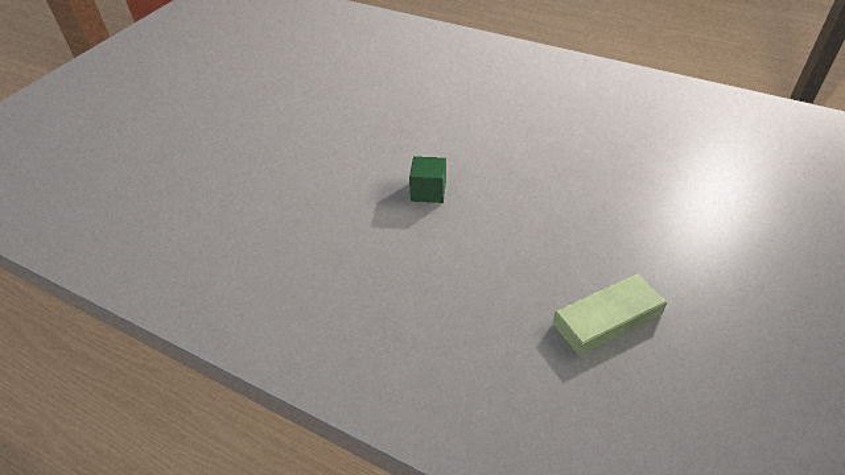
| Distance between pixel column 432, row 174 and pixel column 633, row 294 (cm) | 22 |
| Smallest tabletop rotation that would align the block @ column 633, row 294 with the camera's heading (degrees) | 65 |
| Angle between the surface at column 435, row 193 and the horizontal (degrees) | 90 |
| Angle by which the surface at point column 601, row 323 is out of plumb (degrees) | 89 |
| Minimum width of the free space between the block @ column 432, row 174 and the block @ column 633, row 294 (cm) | 17 |
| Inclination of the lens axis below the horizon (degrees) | 46 |
